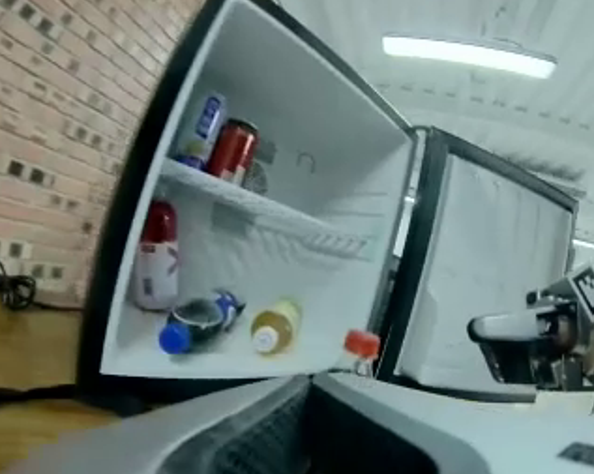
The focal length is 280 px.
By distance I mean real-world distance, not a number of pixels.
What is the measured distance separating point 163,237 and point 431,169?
1.512 feet

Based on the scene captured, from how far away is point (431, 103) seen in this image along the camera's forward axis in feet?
8.852

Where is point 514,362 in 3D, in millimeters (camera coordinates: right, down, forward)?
(251, 147, 264)

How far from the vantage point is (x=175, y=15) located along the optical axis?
3.295ft

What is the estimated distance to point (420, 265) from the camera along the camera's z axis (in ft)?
1.498

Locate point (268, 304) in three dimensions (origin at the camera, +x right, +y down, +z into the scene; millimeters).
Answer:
(-61, 147, 604)

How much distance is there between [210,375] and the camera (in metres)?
0.296

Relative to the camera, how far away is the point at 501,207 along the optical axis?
1.578ft

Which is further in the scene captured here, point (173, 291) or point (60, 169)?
point (60, 169)

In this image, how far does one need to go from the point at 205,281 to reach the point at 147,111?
341 mm

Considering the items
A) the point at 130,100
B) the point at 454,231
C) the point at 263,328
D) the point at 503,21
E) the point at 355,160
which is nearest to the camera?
the point at 263,328

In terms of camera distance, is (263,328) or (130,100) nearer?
(263,328)

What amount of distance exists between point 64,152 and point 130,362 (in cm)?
92.0

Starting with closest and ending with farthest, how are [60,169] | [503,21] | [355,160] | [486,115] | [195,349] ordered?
[195,349] → [355,160] → [60,169] → [503,21] → [486,115]

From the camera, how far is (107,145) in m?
0.937

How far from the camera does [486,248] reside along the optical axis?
0.475 metres

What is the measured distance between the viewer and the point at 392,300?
0.469 metres

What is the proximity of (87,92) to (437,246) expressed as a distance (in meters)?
1.165

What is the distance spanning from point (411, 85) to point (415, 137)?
2612mm

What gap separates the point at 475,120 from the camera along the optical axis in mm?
2673

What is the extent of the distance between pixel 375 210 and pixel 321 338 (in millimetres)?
270

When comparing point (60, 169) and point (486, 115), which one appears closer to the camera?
point (60, 169)

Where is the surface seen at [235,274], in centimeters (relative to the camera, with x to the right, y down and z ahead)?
(-12.3, 7.5, 55.3)
